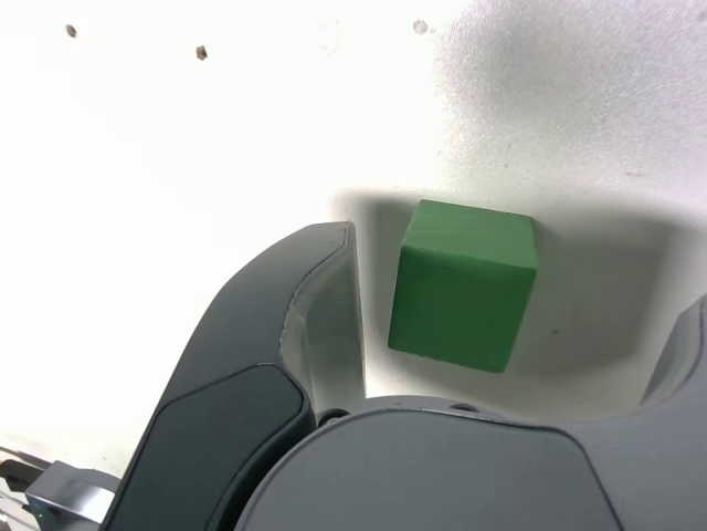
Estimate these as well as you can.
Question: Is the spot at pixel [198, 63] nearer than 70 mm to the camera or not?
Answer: no

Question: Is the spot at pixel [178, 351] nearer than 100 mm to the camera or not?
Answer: no

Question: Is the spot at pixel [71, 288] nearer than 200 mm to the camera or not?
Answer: no

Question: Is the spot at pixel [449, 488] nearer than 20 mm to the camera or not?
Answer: no

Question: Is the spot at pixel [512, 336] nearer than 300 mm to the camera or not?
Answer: yes

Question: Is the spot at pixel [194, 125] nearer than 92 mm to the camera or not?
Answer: no

